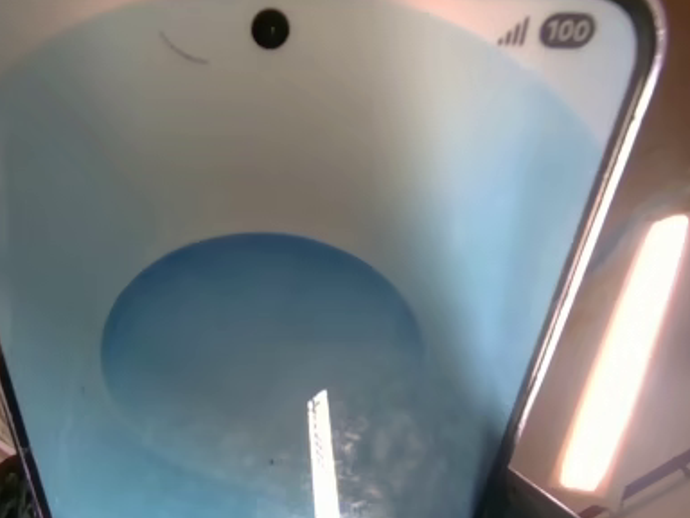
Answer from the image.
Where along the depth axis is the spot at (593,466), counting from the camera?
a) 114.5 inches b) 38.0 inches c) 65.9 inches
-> a
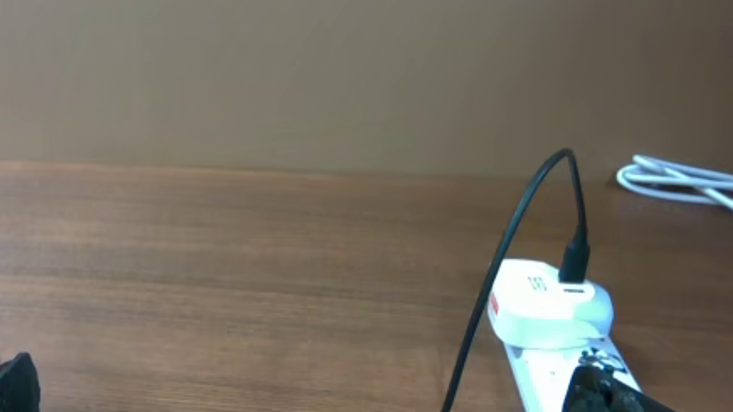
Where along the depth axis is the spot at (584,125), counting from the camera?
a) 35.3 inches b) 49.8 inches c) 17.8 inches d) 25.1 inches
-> d
